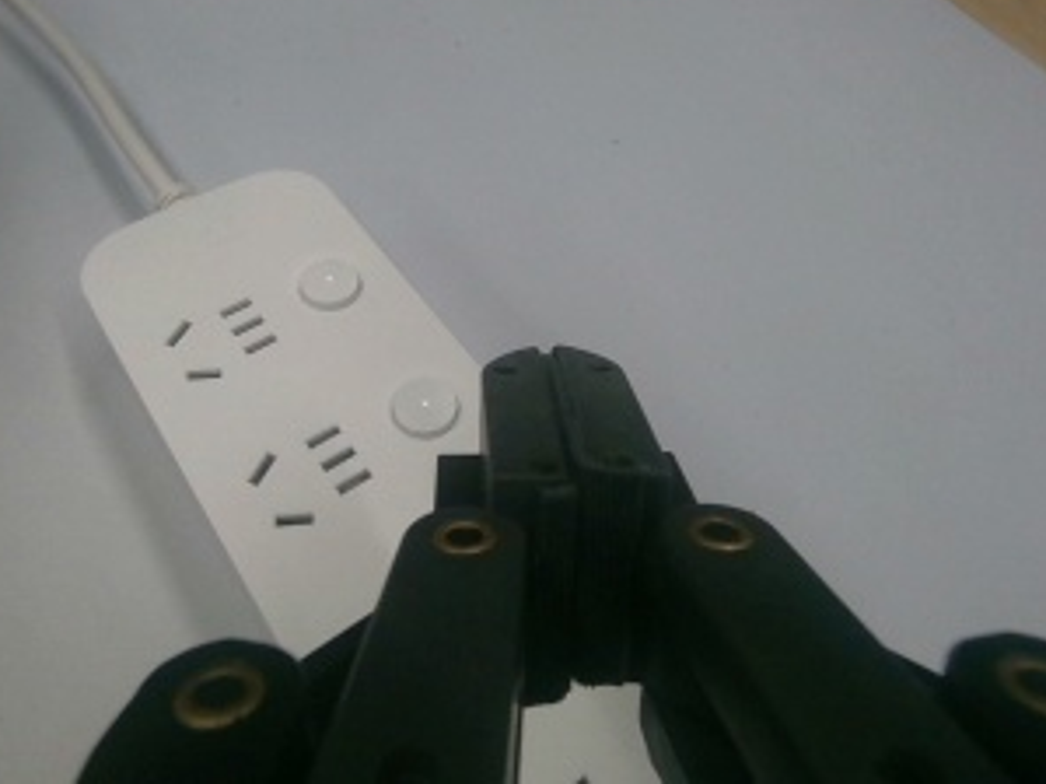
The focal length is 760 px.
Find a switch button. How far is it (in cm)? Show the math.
Pixel: (425, 407)
Endpoints: (393, 406), (460, 406)
Apparent span = 460 − 393 = 67 px
Physical span ≈ 1.5 cm
Depth = focal length × physical span ÷ apparent span = 760 × 1.5 ÷ 67 = 17.0 cm
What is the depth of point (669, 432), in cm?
20.5
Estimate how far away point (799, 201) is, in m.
0.256
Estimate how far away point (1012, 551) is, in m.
0.190
